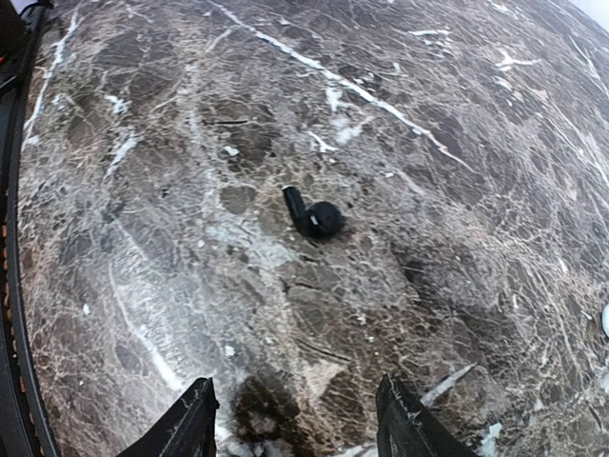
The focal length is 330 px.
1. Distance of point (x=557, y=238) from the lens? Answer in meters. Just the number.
0.134
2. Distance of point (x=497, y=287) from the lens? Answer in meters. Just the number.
0.125
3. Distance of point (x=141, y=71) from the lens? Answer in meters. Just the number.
0.196
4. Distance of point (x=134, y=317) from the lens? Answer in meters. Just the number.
0.125
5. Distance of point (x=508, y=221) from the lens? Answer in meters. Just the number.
0.139
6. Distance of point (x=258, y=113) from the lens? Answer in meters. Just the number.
0.171
